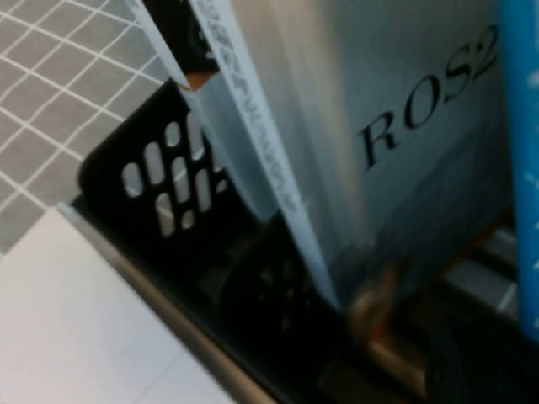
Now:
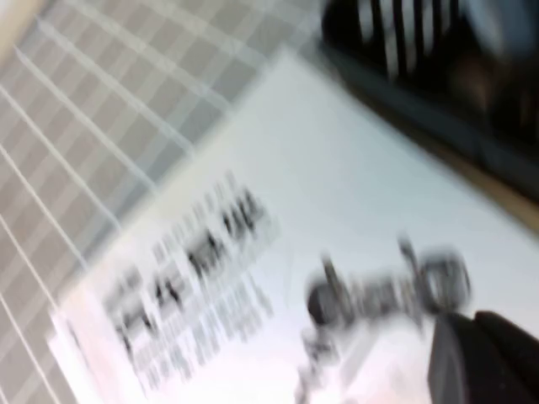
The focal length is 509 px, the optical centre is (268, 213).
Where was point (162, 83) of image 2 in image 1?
out of view
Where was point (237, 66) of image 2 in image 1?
[20, 220]
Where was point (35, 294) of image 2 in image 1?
out of view
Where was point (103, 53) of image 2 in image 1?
out of view
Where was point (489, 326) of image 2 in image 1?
on the gripper
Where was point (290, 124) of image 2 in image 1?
[45, 297]
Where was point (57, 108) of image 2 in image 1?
out of view
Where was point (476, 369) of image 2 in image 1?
on the gripper
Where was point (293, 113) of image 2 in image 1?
[50, 285]
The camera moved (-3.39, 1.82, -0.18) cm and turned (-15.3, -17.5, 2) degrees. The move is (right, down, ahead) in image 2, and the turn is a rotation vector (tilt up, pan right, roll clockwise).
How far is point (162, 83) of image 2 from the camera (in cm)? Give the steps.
In image 1: out of view, so can't triangulate
Estimated depth ≈ 39.6 cm
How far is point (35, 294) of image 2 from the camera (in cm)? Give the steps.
In image 1: out of view, so can't triangulate
Estimated depth ≈ 39.5 cm
